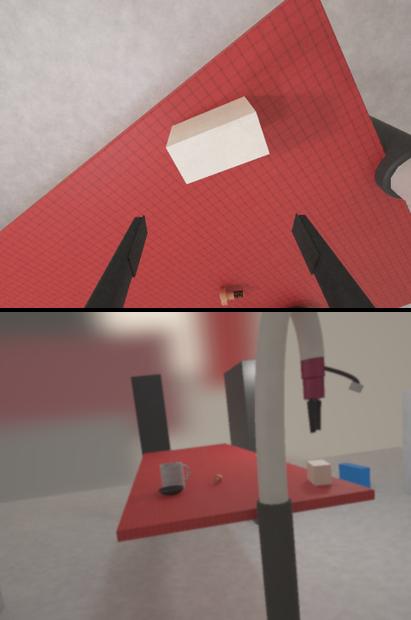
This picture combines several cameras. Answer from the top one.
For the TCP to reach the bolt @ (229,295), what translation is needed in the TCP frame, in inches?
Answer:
right by 1, down by 14, forward by 6
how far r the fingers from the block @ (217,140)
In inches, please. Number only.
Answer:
4
